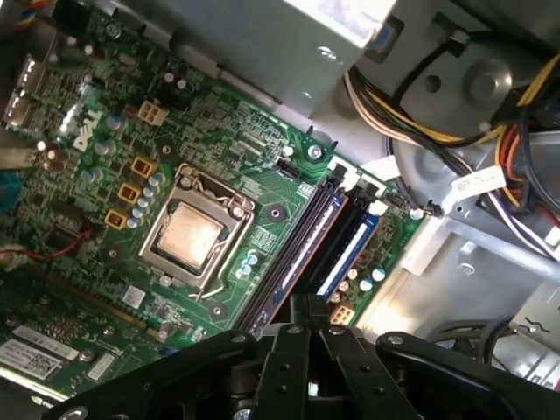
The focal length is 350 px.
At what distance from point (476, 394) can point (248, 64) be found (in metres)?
0.140

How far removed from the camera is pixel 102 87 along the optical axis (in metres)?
0.198

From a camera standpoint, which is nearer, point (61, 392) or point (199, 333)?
point (61, 392)

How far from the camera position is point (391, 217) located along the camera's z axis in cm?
21.2

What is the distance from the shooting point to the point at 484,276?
236 millimetres

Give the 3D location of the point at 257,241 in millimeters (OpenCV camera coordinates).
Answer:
(-14, 17, 215)

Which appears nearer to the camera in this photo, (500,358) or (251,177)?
(251,177)

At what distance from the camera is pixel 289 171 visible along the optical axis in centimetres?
19.7

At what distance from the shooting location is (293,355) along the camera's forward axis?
10.2 centimetres

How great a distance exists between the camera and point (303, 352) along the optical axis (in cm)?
10.5

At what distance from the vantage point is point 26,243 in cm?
21.7

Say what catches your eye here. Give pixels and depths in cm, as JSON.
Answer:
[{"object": "processor socket", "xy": [192, 236], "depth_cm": 21.0}]

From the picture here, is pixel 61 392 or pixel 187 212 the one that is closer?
pixel 61 392

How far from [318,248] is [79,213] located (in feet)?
0.481

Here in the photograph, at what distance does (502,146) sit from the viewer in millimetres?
169

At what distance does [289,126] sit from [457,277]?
0.505ft

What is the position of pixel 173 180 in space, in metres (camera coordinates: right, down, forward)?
(-0.063, -0.020, 0.204)

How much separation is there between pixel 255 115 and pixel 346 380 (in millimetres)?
154
